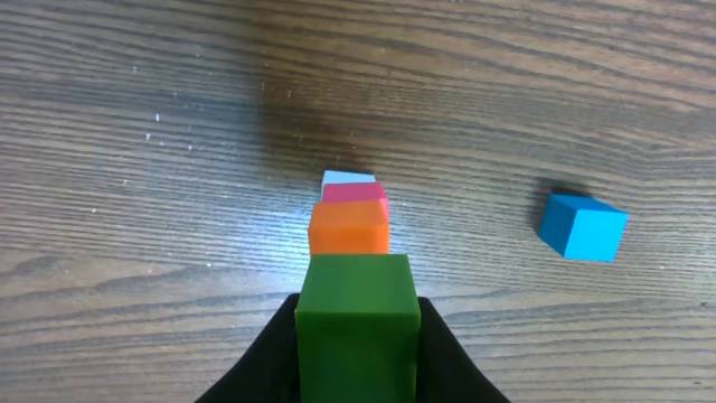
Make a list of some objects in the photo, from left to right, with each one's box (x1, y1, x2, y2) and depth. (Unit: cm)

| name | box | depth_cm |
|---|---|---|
| orange cube | [309, 199, 389, 255] | 12.1 |
| pink cube | [321, 181, 389, 215] | 14.8 |
| light blue cube | [321, 170, 376, 199] | 18.7 |
| blue cube | [539, 195, 629, 262] | 17.7 |

